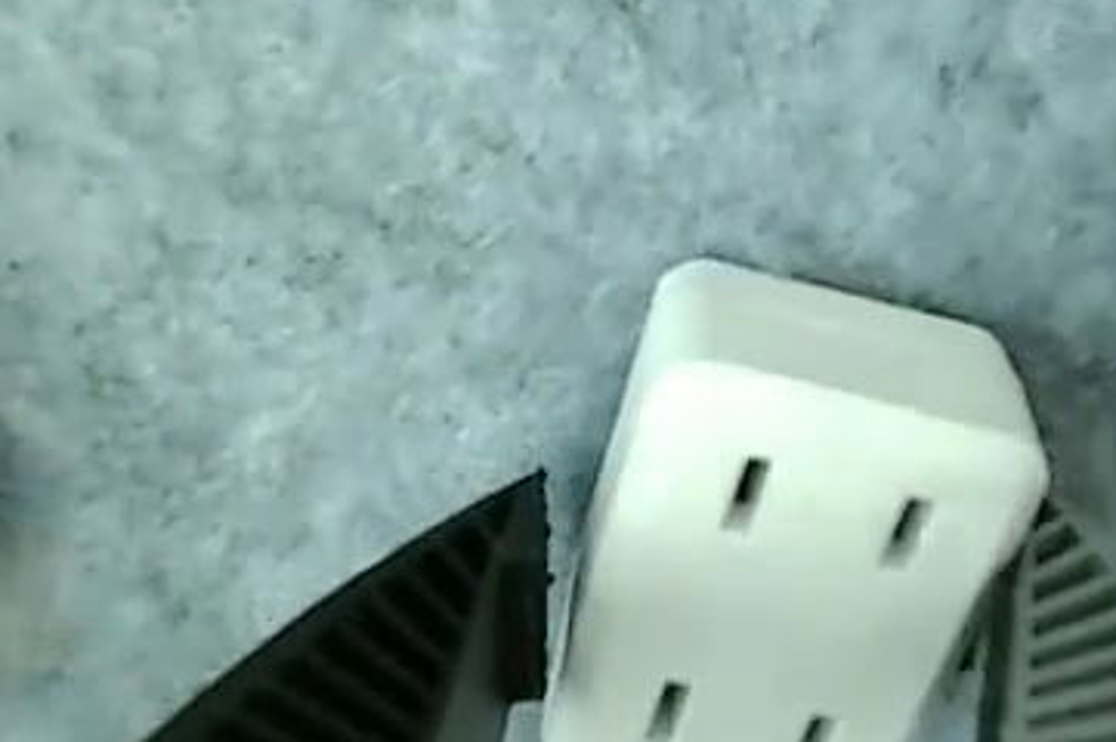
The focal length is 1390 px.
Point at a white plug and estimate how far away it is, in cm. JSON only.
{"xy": [820, 480], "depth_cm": 10.1}
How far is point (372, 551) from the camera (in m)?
0.127
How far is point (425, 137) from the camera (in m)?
0.111
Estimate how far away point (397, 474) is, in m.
0.124
